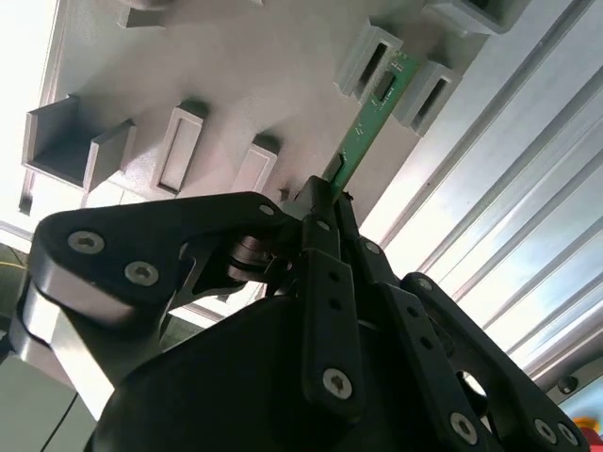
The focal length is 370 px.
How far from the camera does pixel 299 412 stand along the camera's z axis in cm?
6.3

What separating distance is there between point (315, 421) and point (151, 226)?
0.056 metres

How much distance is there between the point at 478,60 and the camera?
206 mm

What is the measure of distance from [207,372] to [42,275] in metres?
0.037

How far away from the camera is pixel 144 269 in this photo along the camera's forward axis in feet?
0.249

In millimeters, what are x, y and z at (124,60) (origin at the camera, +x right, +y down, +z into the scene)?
(-99, -91, 208)

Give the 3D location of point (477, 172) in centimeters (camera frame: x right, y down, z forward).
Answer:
(11.4, -3.3, 24.0)

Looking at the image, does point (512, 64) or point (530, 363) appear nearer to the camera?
point (512, 64)

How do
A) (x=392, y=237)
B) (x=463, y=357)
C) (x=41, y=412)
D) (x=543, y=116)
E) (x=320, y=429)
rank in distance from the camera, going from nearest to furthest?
(x=320, y=429), (x=463, y=357), (x=543, y=116), (x=392, y=237), (x=41, y=412)

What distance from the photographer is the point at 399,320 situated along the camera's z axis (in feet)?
0.297

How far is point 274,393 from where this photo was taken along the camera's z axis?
6.6 centimetres

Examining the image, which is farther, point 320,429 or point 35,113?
point 35,113

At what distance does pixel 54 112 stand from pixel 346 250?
182mm

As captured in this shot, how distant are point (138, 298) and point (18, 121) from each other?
23.8cm

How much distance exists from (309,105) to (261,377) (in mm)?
177

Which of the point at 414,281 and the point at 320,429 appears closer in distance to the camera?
the point at 320,429

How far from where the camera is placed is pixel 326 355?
0.070 meters

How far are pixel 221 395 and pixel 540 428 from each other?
0.072m

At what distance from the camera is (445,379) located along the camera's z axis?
78 mm

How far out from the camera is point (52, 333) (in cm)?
7.5

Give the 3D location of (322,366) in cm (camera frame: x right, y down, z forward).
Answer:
(0.4, 2.6, 6.7)

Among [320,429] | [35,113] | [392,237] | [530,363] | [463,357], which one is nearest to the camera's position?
[320,429]

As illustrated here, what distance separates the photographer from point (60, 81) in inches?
8.51
